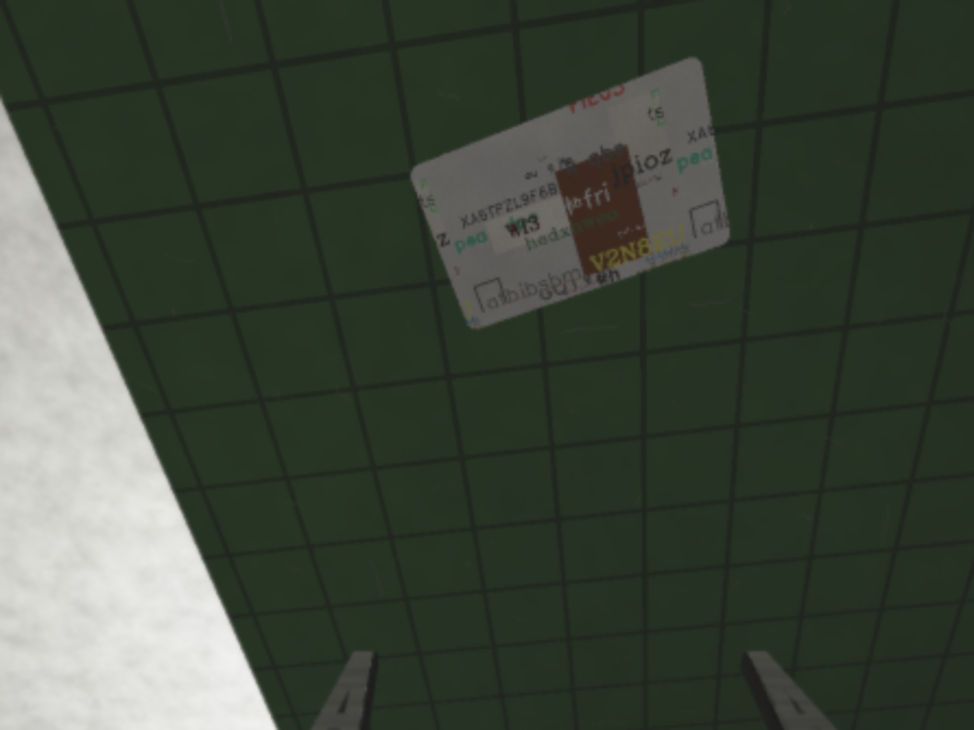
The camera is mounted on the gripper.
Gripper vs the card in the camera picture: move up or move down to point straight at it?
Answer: up
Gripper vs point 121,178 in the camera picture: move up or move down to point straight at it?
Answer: up
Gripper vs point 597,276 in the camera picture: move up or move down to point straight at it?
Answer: up
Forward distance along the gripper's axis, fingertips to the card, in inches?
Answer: 4.4
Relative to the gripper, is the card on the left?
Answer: nope
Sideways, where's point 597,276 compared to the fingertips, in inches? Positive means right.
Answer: 0.9
